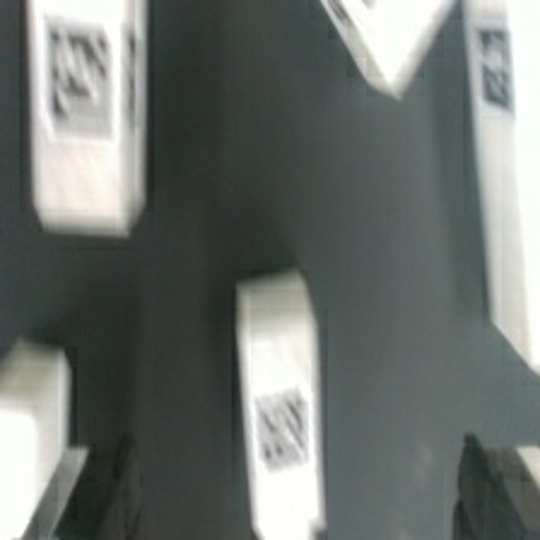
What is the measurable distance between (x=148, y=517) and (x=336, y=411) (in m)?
0.096

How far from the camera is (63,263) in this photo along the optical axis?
16.2cm

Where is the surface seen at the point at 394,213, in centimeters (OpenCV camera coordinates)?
(5.4, -1.3, 17.2)

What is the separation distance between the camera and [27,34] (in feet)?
0.477

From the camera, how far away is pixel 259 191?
0.537 ft

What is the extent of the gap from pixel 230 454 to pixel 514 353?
145 mm

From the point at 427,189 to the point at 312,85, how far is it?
0.059m

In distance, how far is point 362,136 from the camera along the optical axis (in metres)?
0.164

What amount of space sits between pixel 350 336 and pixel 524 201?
0.084 metres

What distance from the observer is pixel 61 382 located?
166 mm

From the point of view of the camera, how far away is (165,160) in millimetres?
157

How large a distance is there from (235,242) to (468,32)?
0.111 metres

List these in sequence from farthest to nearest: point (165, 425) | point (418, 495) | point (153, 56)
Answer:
1. point (418, 495)
2. point (165, 425)
3. point (153, 56)

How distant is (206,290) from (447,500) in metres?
0.144

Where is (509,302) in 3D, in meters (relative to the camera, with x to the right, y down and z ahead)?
(0.113, 0.010, 0.183)

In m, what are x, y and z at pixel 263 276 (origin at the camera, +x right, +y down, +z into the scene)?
(-0.004, 0.003, 0.171)

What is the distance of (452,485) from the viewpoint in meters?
0.204

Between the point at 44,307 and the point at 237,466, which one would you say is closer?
the point at 44,307

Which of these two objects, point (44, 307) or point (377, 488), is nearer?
point (44, 307)

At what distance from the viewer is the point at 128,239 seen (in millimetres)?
162

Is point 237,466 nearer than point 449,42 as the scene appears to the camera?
No

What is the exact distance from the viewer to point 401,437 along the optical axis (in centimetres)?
19.5

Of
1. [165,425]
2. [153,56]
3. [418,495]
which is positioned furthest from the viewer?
[418,495]
